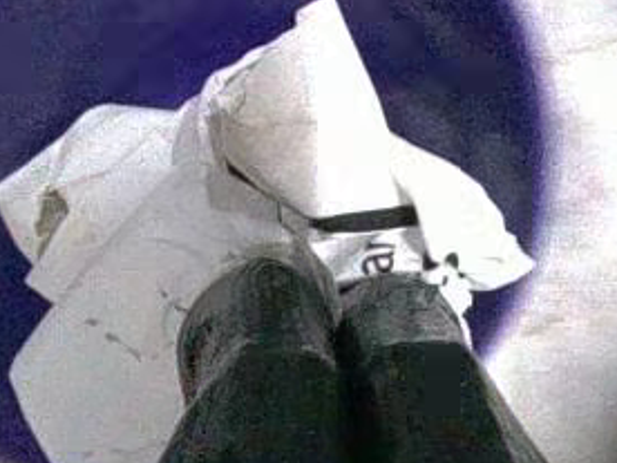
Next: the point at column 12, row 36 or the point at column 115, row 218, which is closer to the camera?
point at column 115, row 218

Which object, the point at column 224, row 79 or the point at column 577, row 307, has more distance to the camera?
point at column 577, row 307

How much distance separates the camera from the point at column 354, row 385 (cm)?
7.3

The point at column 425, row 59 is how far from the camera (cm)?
40.7

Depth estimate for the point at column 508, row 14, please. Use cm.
34.6

